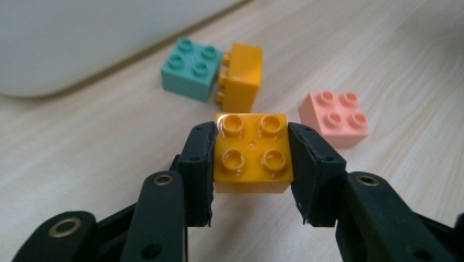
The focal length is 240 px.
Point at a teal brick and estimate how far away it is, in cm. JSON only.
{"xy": [189, 68], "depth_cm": 14.5}
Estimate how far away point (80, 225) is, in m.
0.055
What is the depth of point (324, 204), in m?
0.074
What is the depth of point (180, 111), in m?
0.150
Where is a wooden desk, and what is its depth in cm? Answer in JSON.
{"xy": [82, 152], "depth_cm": 12.8}
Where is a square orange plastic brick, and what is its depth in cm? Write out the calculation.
Position in the image: (253, 153)
Opposite edges: (253, 114), (253, 192)
Span in pixels = 192 − 114 = 78 px
Actual span ≈ 3.0 cm
Depth = focal length × actual span / span in pixels = 240 × 3.0 / 78 = 9.2 cm
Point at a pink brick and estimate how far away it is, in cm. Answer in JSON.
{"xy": [334, 117], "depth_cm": 14.1}
